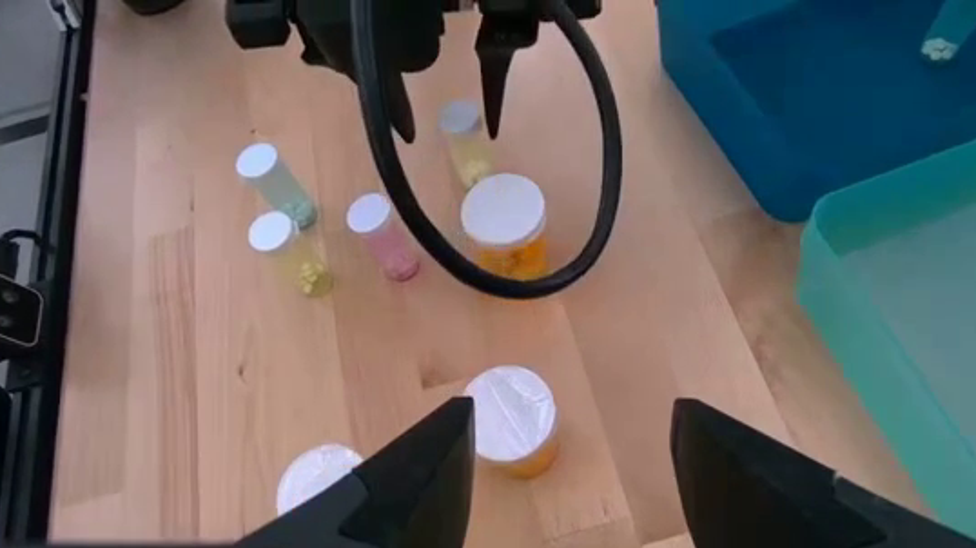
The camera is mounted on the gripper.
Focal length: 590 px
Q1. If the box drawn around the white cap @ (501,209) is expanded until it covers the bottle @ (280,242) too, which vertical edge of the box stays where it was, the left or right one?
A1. Right

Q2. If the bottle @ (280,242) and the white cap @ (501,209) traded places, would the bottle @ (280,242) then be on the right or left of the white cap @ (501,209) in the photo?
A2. Right

